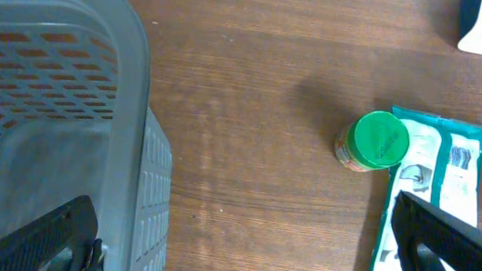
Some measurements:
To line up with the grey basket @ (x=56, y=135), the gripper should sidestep left.
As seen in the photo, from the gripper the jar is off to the right.
